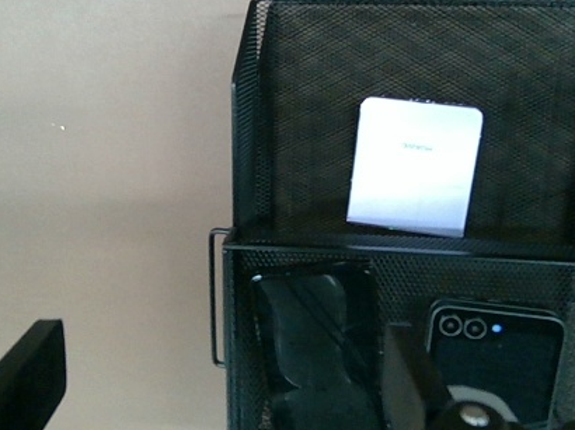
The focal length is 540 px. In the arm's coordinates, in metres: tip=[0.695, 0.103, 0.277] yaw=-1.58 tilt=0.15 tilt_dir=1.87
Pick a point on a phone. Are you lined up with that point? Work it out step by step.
Phone: at (494, 350)
Spot straight below the gripper: (299, 157)
Gap right in the image ~ 0.118 m
Gap up in the image ~ -0.080 m
Image right, in the arm's axes = (cos(yaw), sin(yaw)) = (cos(-1.58), sin(-1.58)) = (-0.009, -1.000)
Image up, in the arm's axes = (-sin(yaw), cos(yaw)) = (1.000, -0.009)
Move = gap right * image right + gap up * image up = 0.118 * (-0.009, -1.000) + (-0.080) * (1.000, -0.009) = (-0.081, -0.117) m
Target = tip + move = (0.695, 0.103) + (-0.081, -0.117) = (0.614, -0.014) m
Distance to move = sqrt((-0.081)**2 + (-0.117)**2) = 0.142 m
Lined up (within 0.02 m)? 0.142 >= 0.02, so no
